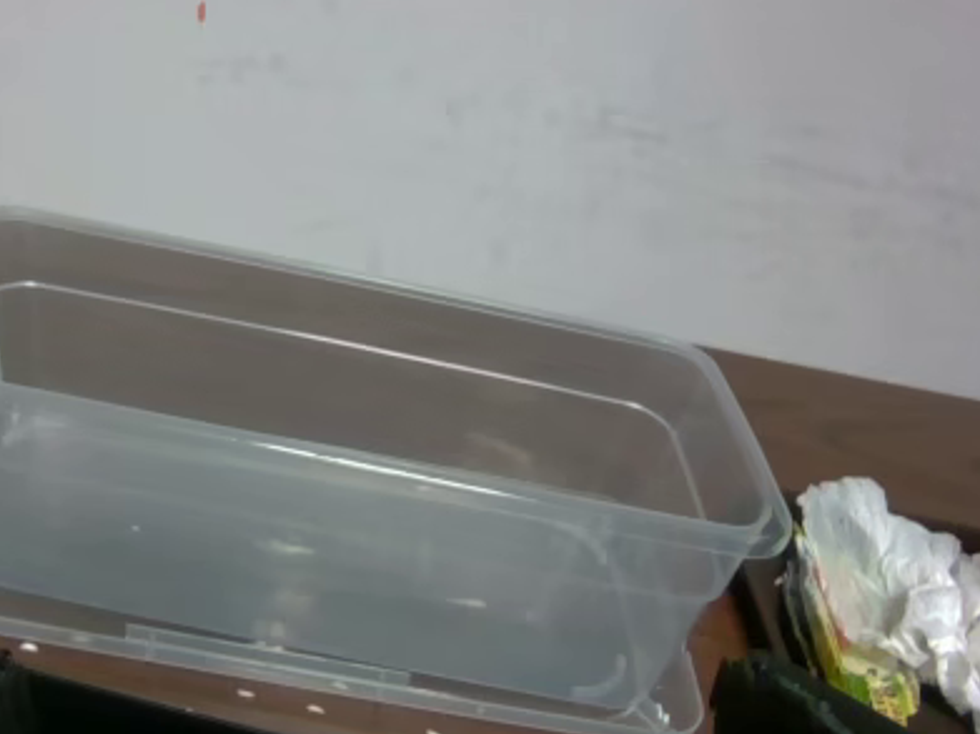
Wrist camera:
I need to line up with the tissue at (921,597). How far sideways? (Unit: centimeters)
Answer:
right: 23.4
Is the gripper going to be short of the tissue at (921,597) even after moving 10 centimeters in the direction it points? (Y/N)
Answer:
Y
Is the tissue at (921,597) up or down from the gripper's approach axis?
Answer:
down
